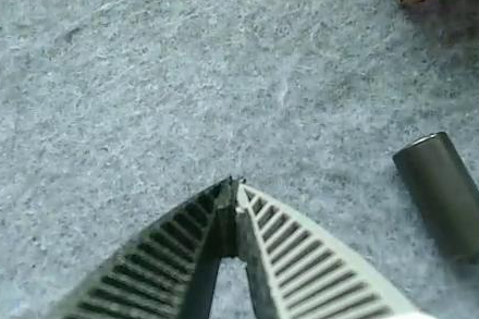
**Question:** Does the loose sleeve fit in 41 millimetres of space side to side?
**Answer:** yes

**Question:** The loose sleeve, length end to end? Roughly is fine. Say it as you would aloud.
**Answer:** thirty-four millimetres

